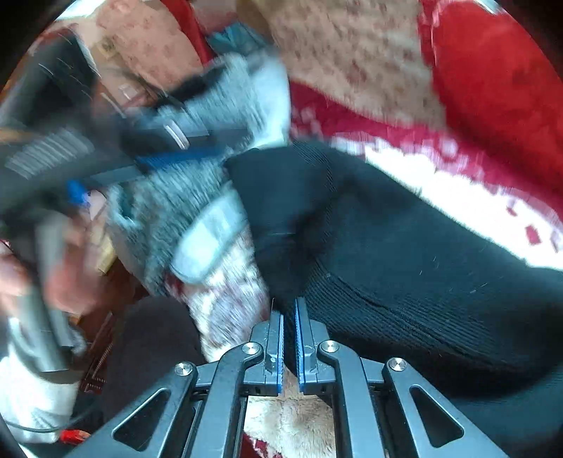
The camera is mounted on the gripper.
Question: How far does the spot at pixel [298, 136] lie from the point of view of this shot?
Options: 159 millimetres | 75 millimetres | 337 millimetres
Answer: 337 millimetres

Question: Which would the camera see as farther away: the spot at pixel [226, 257] or the spot at pixel [352, 169]?
Options: the spot at pixel [226, 257] | the spot at pixel [352, 169]
Answer: the spot at pixel [226, 257]

Question: Which is the closer of the two, the spot at pixel [202, 383] or the spot at pixel [208, 112]?
Options: the spot at pixel [208, 112] | the spot at pixel [202, 383]
Answer: the spot at pixel [202, 383]

